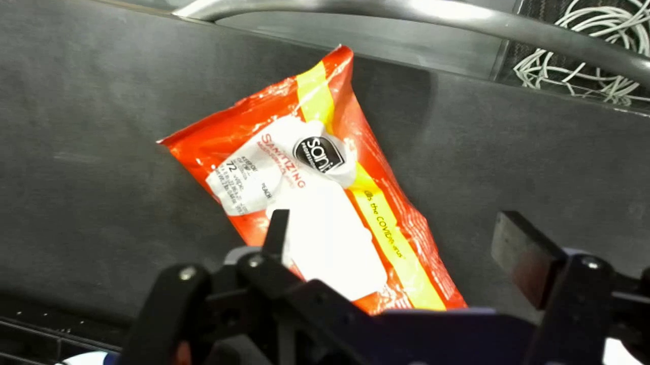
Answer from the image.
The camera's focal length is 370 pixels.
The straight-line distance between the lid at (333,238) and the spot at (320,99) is 11.4 cm.
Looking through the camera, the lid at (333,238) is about 30.2 cm away.
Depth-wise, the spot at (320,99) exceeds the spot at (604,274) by 14.3 cm.
